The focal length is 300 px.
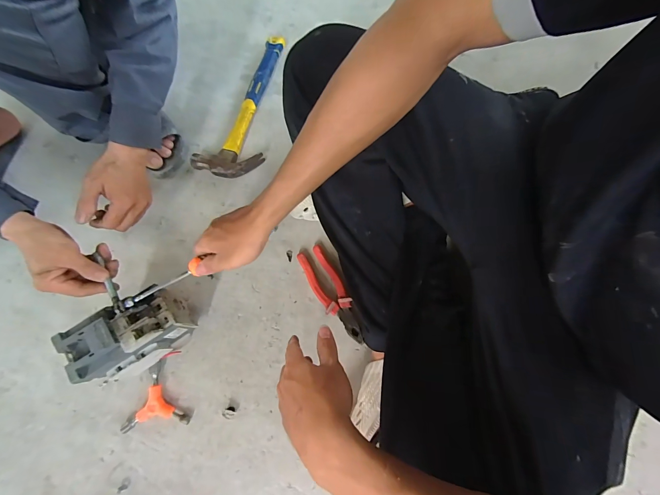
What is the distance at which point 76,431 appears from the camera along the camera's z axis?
0.491 meters

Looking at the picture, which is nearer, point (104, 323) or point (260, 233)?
point (260, 233)

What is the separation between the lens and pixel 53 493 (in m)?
0.470

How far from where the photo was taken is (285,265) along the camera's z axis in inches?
21.41

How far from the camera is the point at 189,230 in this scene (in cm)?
57.0

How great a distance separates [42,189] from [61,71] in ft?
1.264

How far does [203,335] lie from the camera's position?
0.518 metres

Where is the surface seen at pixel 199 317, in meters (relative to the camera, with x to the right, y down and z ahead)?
(-0.227, 0.123, 0.524)

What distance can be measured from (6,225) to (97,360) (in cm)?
21.6

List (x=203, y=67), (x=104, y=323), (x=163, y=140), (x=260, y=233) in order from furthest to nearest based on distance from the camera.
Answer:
(x=203, y=67) > (x=163, y=140) > (x=104, y=323) > (x=260, y=233)

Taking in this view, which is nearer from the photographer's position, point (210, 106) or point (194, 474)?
point (194, 474)

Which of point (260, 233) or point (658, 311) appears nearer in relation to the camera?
point (658, 311)

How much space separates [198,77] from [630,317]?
78.1 centimetres

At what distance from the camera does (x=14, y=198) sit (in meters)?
0.433

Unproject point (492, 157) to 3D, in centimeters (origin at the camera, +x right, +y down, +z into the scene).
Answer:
(19.3, -10.6, 35.5)

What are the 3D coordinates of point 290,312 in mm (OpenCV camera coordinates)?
(-69, 113, 524)

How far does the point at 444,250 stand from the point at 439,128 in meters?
0.181

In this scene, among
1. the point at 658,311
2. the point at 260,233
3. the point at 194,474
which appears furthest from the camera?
the point at 194,474

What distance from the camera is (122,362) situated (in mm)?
414

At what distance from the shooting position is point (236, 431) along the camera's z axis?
1.572 ft

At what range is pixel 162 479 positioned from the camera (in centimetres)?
46.6

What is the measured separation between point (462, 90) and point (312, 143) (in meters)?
0.215

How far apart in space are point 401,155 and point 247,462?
20.08 inches
